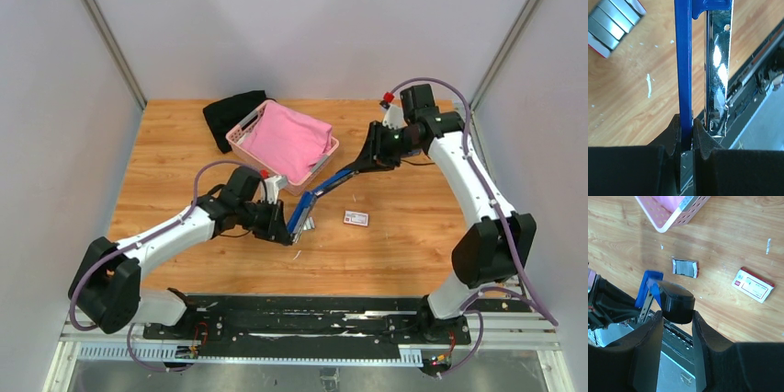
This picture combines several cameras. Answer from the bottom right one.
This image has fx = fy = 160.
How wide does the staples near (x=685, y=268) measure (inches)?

1.5

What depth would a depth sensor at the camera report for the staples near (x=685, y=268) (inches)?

15.1

